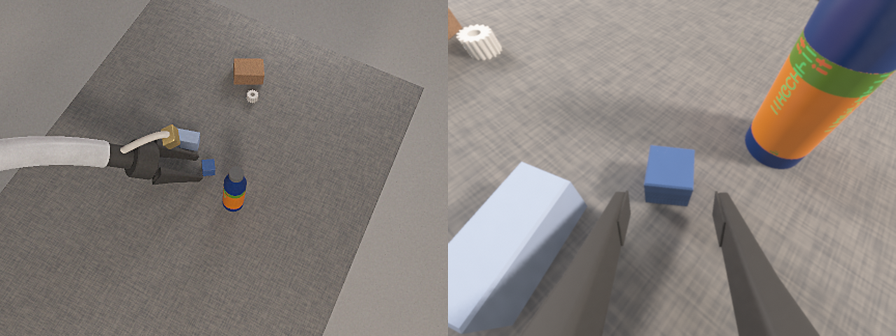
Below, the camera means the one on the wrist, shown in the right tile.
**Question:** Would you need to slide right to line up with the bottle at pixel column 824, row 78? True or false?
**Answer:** True

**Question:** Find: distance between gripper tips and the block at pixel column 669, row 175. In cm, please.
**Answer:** Approx. 1.6 centimeters

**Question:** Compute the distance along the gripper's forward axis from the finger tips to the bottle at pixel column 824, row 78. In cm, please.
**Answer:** Approx. 1.3 centimeters

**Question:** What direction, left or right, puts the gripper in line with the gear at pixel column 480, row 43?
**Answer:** Left

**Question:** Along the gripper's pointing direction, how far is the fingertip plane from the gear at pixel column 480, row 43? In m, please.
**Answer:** Approx. 0.127 meters

